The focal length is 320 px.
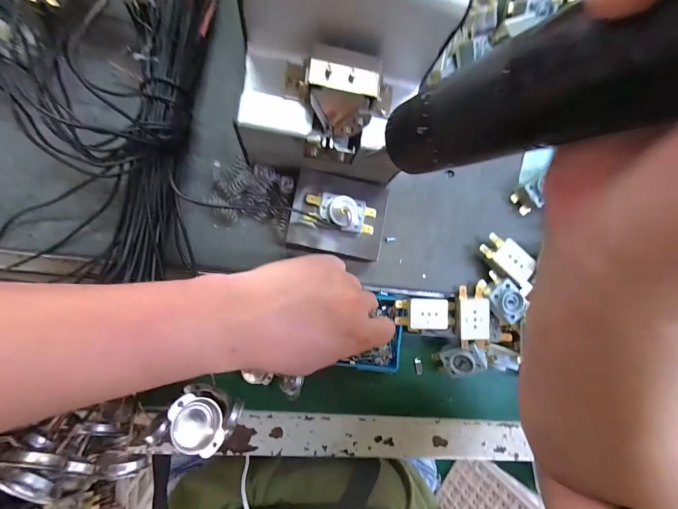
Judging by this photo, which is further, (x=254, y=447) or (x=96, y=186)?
(x=254, y=447)

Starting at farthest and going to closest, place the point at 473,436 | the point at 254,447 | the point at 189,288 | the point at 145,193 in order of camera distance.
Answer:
the point at 473,436
the point at 254,447
the point at 145,193
the point at 189,288

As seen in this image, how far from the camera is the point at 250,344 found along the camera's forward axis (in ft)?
0.59

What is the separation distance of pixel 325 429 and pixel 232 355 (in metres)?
0.18

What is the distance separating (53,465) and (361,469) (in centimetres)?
25.4

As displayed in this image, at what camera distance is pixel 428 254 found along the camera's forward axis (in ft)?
1.02

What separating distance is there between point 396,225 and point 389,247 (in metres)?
0.02

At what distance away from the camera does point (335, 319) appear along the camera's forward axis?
20.8 cm

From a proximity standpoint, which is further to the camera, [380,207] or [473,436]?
[473,436]

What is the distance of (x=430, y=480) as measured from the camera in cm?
43.1

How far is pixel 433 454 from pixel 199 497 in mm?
234

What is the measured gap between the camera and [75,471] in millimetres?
183

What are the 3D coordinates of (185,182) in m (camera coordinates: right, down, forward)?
(-0.129, -0.060, 0.267)

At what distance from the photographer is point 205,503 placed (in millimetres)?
306

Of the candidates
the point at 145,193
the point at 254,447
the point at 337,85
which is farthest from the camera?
the point at 254,447

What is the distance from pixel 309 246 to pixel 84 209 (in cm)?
19.2

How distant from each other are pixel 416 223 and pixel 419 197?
0.086 feet

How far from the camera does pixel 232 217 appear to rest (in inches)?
10.98

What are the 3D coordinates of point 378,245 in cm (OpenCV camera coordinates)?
(3.5, -0.8, 27.9)

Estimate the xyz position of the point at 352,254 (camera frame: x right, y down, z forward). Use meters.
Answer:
(0.012, 0.000, 0.278)

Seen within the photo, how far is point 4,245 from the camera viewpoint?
253 millimetres

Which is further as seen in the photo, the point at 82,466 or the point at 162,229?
the point at 162,229

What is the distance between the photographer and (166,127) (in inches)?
9.86
